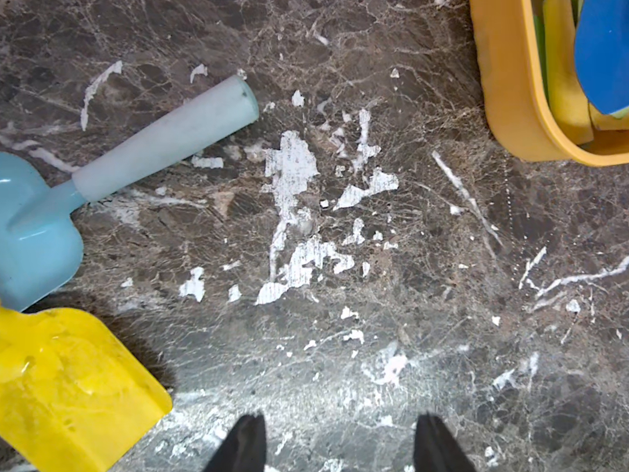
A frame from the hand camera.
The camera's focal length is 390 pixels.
If someone blew on the storage box @ (517, 108) from the side facing the middle of the photo, which way would it drift in the image, right or left?

right

Would shifting the gripper to the left, as the camera sees it, shrink its sideways misalignment with the yellow shovel @ (71, 401)?

yes

